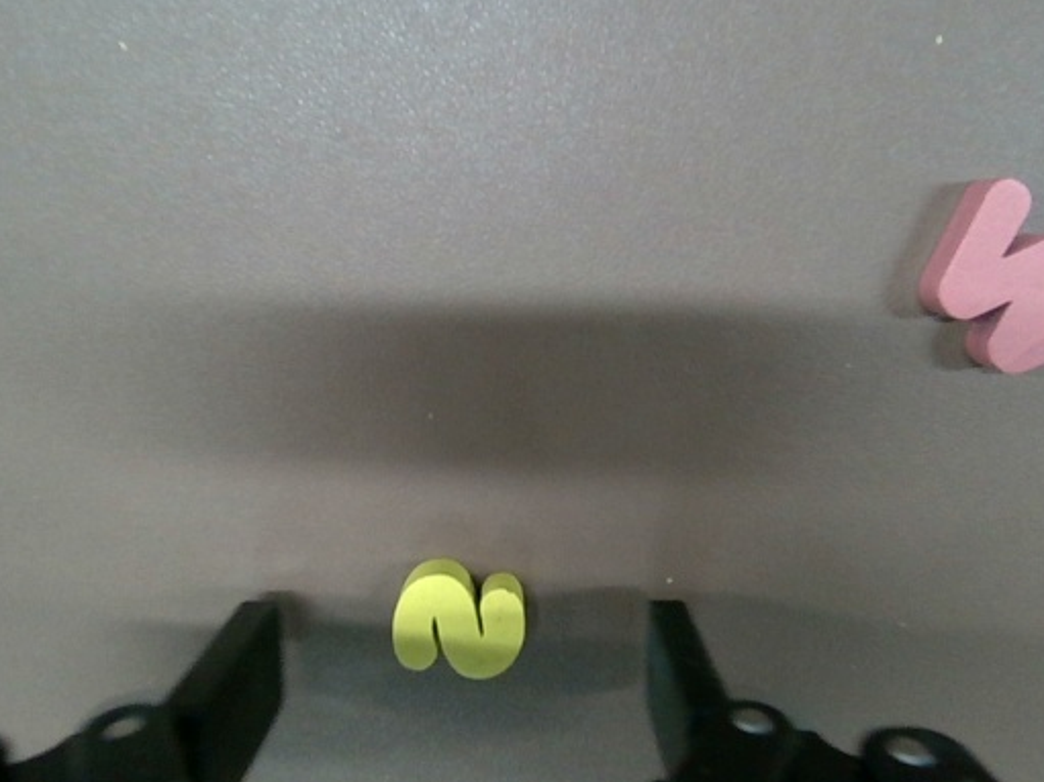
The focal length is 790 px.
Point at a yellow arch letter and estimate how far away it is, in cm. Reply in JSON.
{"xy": [436, 617], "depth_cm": 14.7}
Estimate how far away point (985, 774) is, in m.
0.098
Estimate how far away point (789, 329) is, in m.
0.146
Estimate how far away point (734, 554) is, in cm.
15.3
